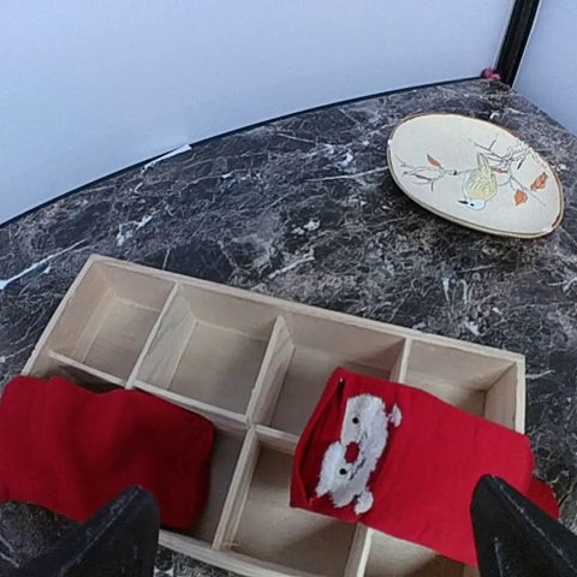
Q1. Would a rightward sideways sweep of the gripper, in the camera's view, be the direction that could clip the red sock near [66, 447]?
A1. no

Q2. Hit the red sock near [66, 447] from its right side, as seen in the image: would it move toward the picture's middle?
A2. no

Q3. With the camera held level facing south, which way from centre lies the patterned ceramic plate near [462, 167], east or west?
A3. west

Q4. If the robot grabbed at the view's centre and missed the patterned ceramic plate near [462, 167], on which side of the patterned ceramic plate near [462, 167] did that attempt land, left or right?
A4. left

